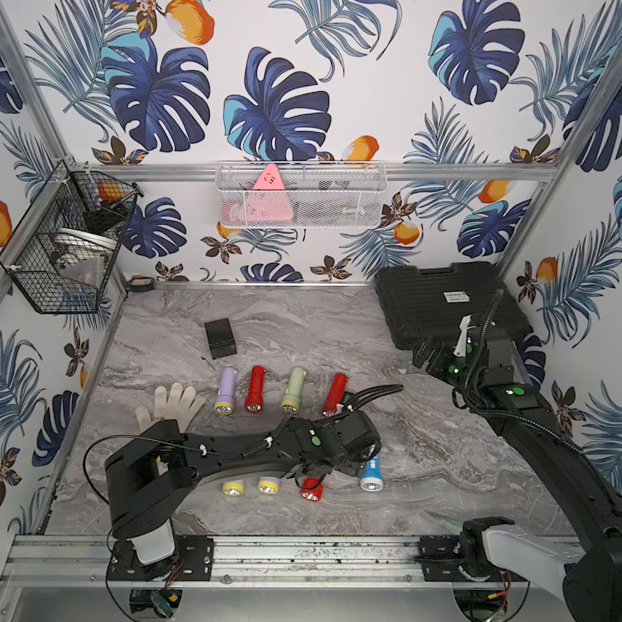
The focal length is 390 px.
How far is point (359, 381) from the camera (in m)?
1.023
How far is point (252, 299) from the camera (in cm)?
120.6
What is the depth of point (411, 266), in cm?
121.5
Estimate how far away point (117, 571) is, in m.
0.750
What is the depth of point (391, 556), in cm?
76.9
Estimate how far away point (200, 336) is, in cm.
112.1
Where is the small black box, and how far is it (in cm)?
(219, 333), 107.4 cm
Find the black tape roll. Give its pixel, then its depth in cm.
(138, 283), 123.2 cm
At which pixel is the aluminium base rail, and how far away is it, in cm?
(270, 562), 77.3 cm
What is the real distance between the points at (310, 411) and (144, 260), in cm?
70.8
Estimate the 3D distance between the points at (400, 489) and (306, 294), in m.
0.626
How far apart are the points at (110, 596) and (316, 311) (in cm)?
83.1
